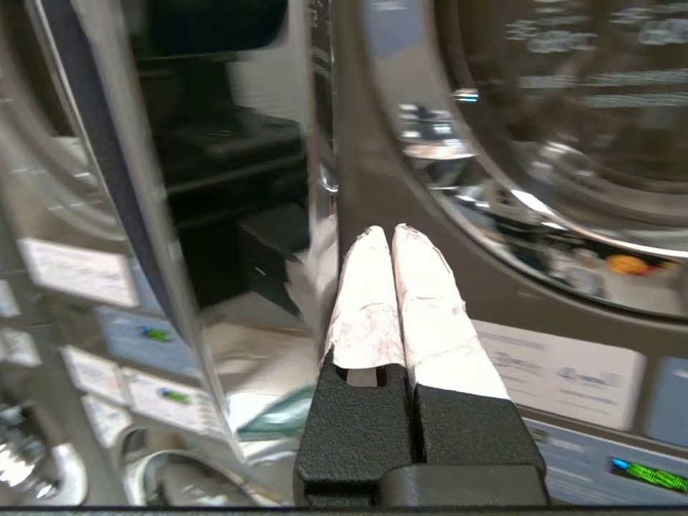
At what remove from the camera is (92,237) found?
28.58 inches

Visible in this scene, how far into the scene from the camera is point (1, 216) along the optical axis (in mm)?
886

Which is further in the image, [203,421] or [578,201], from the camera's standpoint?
[203,421]

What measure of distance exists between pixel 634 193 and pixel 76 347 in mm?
959

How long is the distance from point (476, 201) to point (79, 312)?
752 mm

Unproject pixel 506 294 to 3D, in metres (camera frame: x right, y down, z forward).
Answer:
(0.154, 0.035, 0.438)

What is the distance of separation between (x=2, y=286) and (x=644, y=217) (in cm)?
113.5

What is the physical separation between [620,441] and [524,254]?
211mm

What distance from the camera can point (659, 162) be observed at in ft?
1.115

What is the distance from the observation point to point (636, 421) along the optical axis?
1.389ft

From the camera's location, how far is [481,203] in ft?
1.337

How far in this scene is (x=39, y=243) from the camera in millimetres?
804

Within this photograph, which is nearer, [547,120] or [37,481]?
[547,120]

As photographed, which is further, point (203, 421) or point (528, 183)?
point (203, 421)

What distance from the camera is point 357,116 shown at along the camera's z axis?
1.473 ft

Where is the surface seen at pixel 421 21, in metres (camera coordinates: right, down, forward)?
(0.062, -0.189, 0.369)

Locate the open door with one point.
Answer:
(105,178)

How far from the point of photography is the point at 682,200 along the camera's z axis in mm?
341
